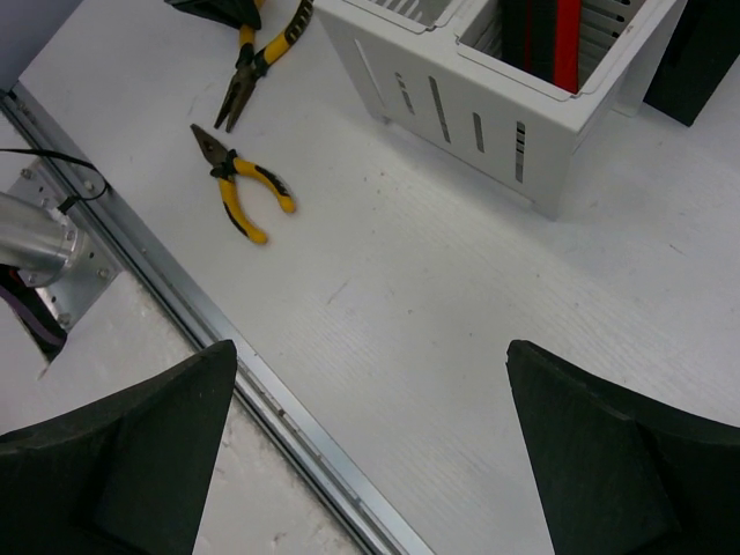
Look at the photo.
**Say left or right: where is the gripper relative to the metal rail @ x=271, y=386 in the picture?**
right

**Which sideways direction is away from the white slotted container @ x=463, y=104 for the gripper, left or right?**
left

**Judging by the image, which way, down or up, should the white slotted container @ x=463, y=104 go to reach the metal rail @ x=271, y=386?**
down

